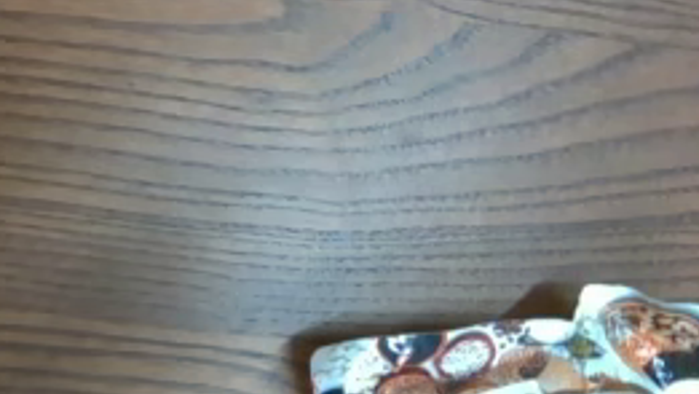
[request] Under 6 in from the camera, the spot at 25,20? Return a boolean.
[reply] False
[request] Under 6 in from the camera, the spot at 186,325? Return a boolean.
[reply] False
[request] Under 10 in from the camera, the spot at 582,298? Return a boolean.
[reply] False
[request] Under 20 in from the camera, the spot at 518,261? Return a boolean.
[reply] True
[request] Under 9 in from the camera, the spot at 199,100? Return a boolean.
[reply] False
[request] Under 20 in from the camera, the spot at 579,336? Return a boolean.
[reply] True
